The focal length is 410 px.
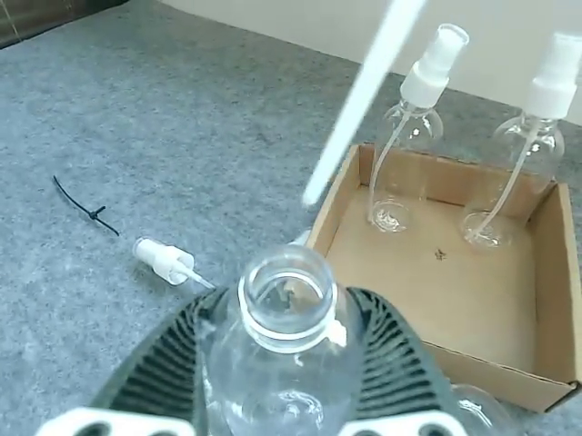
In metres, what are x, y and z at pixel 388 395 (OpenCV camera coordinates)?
(0.018, 0.036, 0.085)

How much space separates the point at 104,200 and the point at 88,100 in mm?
176

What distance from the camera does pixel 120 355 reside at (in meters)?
0.250

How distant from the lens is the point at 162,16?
2.034 ft

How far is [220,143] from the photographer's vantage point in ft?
1.305

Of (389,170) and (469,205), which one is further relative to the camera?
(469,205)

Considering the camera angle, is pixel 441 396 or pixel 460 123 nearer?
pixel 441 396

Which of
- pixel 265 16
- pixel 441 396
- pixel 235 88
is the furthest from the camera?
pixel 265 16

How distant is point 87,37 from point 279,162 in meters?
0.398

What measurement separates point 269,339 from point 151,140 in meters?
0.350

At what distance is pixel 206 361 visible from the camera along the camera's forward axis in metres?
0.098

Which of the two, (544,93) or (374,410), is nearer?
(374,410)

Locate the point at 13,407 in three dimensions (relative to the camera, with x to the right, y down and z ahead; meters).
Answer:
(-0.163, 0.107, 0.229)

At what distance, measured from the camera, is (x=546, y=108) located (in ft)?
0.729

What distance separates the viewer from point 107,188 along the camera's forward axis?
0.355m

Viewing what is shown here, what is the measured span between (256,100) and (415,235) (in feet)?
0.796

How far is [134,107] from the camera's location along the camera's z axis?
1.463ft

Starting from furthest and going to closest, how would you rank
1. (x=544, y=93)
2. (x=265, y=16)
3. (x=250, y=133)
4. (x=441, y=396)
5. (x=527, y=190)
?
(x=265, y=16) > (x=250, y=133) > (x=527, y=190) > (x=544, y=93) > (x=441, y=396)

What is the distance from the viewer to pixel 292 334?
0.327ft

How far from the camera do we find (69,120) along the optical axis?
16.95 inches

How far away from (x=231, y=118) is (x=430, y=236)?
0.239 m

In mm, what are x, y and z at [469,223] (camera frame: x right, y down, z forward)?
(127, 4, 311)

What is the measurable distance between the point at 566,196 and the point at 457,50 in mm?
138
